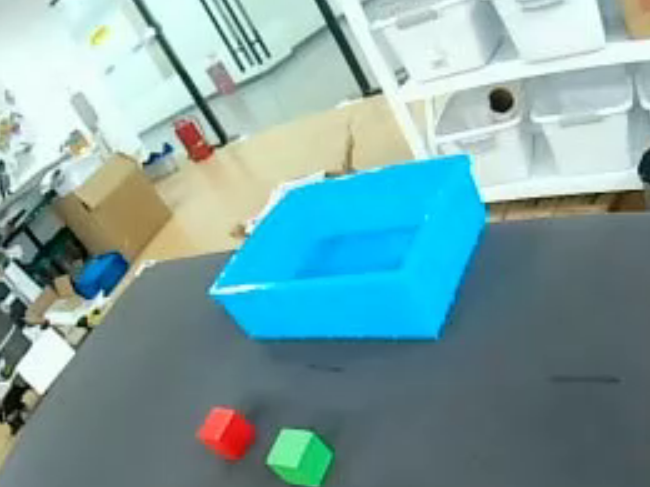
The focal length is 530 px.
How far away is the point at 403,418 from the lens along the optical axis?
1.161 feet

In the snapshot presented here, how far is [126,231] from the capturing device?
339.1 cm

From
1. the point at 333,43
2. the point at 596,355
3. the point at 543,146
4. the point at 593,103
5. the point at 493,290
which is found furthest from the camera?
the point at 333,43

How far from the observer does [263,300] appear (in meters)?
0.471

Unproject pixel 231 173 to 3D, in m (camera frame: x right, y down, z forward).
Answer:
(-0.661, -0.499, 3.657)

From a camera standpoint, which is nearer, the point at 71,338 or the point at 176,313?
the point at 176,313

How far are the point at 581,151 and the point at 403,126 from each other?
0.560 m

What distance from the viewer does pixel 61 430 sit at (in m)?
0.618

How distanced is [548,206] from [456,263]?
1323mm

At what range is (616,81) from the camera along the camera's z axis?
54.75 inches

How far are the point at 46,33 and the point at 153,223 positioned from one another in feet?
8.516

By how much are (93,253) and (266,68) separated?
1.877 meters

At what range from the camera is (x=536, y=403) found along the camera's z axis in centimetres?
30.5

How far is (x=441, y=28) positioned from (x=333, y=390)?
1227 mm

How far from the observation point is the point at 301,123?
12.295ft

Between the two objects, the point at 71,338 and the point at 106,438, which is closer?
the point at 106,438

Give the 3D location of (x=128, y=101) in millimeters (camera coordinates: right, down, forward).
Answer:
(-1899, -1406, 4710)

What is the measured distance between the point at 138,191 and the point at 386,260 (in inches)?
129.30

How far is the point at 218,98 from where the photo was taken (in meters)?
4.377

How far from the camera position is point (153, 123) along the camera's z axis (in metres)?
4.779

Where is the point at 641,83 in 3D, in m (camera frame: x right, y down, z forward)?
(0.915, -0.536, 1.356)

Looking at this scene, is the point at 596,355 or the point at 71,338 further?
the point at 71,338

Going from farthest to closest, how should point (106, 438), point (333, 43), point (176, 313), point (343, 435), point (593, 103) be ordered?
point (333, 43)
point (593, 103)
point (176, 313)
point (106, 438)
point (343, 435)
